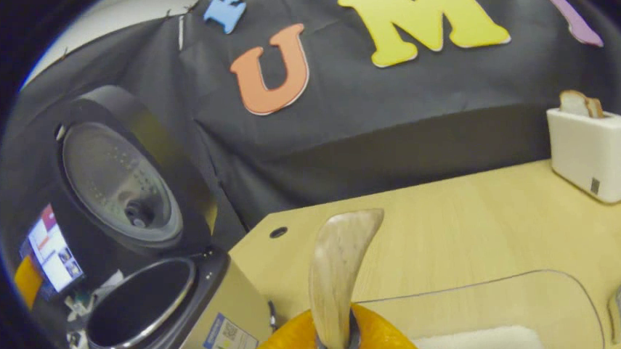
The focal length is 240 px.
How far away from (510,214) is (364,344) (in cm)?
41.1

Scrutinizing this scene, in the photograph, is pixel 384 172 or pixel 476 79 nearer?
pixel 476 79

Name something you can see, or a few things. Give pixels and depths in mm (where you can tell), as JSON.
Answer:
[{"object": "wooden spoon", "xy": [338, 276]}, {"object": "wooden table", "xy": [490, 225], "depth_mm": 318}]

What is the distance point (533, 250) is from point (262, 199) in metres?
0.934

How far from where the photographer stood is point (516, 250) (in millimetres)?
233

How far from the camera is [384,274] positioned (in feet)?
1.065

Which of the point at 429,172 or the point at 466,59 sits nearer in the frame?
the point at 466,59

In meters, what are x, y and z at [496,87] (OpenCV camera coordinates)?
(0.417, -0.264, 0.405)

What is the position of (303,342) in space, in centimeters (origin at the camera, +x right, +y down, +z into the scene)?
(-0.6, 8.4, 8.2)

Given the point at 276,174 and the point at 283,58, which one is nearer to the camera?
the point at 283,58

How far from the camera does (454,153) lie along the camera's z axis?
53.5 cm

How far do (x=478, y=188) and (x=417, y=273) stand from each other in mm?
306

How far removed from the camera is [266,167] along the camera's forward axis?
881 mm

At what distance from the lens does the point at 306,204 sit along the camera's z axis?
2.837 feet

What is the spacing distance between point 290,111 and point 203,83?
48.9 cm

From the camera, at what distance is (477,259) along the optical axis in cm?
26.2

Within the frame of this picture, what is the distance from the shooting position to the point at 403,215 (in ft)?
1.581

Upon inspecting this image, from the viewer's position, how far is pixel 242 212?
1092 millimetres
